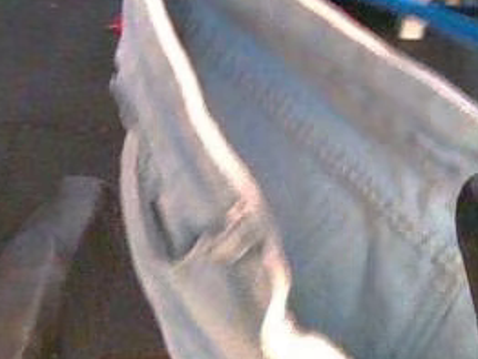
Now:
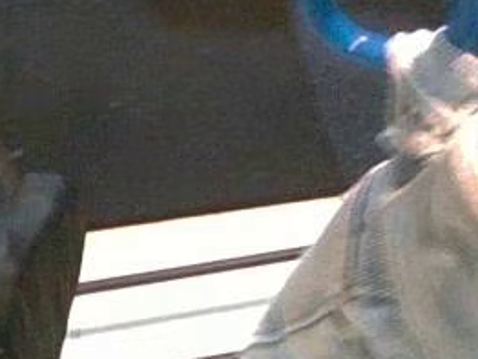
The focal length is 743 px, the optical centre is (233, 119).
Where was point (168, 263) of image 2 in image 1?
out of view
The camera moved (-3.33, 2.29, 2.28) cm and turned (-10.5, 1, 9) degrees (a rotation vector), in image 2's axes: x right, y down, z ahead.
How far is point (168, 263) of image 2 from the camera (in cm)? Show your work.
Same point in image 1: out of view, so can't triangulate
Depth by eye ≈ 92.8 cm
